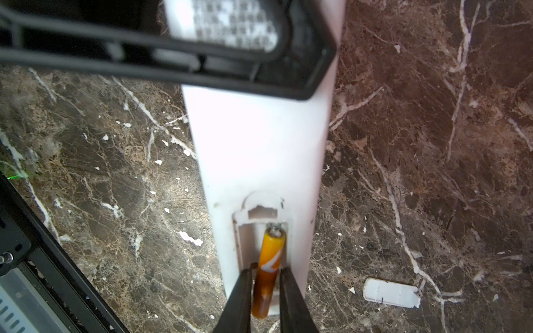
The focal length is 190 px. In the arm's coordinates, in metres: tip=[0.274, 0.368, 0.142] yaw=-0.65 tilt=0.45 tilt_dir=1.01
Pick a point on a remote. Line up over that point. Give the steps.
Remote: at (259, 150)
Where the gripper would land: (262, 279)
Gap right in the image ≈ 0.000 m
Gap up in the image ≈ 0.058 m
Image right, in the arm's axes = (cos(yaw), sin(yaw)) = (cos(-0.65), sin(-0.65)) = (0.796, -0.605)
Image up, in the arm's axes = (-sin(yaw), cos(yaw)) = (0.605, 0.796)
Move = gap right × image right + gap up × image up = 0.000 × (0.796, -0.605) + 0.058 × (0.605, 0.796) = (0.035, 0.046) m
Goal = tip + move = (0.274, 0.368) + (0.035, 0.046) = (0.309, 0.414) m
Length of the move = √(0.035² + 0.046²) = 0.058 m
Lined up before the move (within 0.02 m)? 0.058 ≥ 0.02, so no
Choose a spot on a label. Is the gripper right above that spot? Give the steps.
Label: at (230, 25)
Where the gripper would land: (262, 279)
Gap right in the image ≈ -0.005 m
Gap up in the image ≈ 0.083 m
Image right, in the arm's axes = (cos(yaw), sin(yaw)) = (cos(-0.65), sin(-0.65)) = (0.796, -0.605)
Image up, in the arm's axes = (-sin(yaw), cos(yaw)) = (0.605, 0.796)
Move = gap right × image right + gap up × image up = -0.005 × (0.796, -0.605) + 0.083 × (0.605, 0.796) = (0.046, 0.069) m
Goal = tip + move = (0.274, 0.368) + (0.046, 0.069) = (0.320, 0.437) m
Length of the move = √(0.046² + 0.069²) = 0.083 m
Lined up (within 0.02 m)? 0.083 ≥ 0.02, so no
